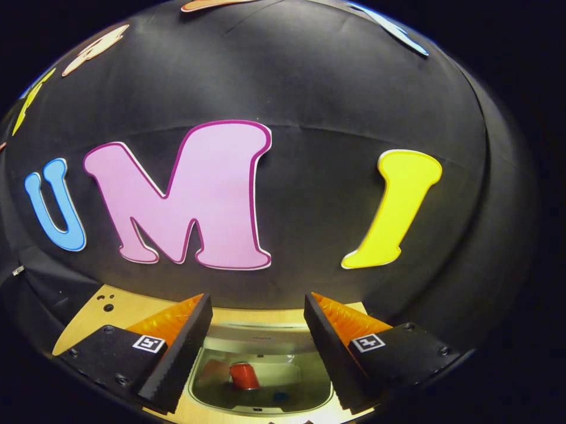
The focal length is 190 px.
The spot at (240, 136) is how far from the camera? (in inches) 9.0 in
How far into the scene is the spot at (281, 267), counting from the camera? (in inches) 14.3 in
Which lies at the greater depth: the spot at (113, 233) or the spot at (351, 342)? the spot at (113, 233)
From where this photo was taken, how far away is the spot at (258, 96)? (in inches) 8.0 in
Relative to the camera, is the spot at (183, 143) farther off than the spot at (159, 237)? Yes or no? no
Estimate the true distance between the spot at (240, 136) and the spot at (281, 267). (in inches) 10.9 in
